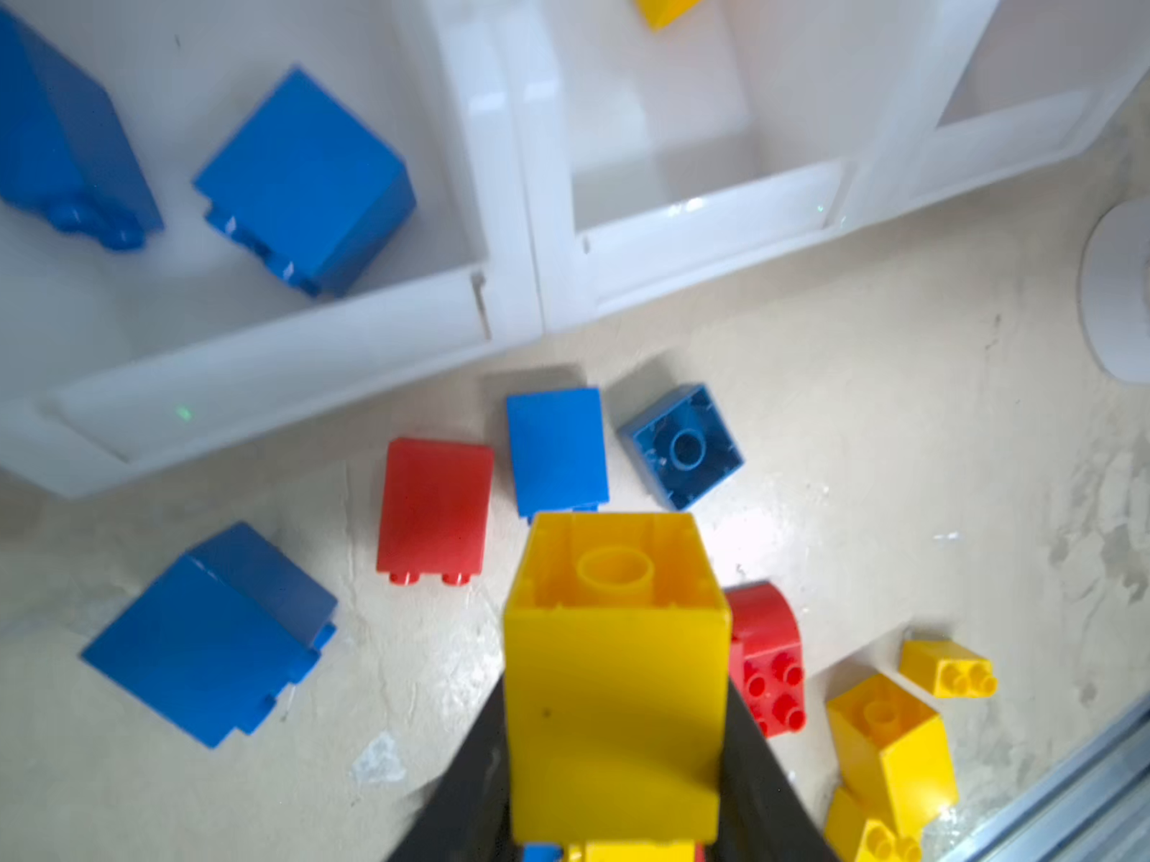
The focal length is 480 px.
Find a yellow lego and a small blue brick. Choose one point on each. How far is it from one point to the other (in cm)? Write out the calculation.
Yellow lego: at (618, 612), depth ≈ 6.6 cm
Small blue brick: at (680, 444), depth ≈ 17.2 cm
Difference in the image plane ≈ 2.6 cm
Depth difference = 17.2 − 6.6 = 10.6 cm
Total distance = √(difference in the image plane² + depth difference²) = √(2.6² + 10.6²) = 10.9 cm
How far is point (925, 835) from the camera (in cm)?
23.0
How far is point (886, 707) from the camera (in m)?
0.201
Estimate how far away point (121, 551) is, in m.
0.141
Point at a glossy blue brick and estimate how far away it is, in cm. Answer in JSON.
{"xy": [52, 130], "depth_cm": 10.6}
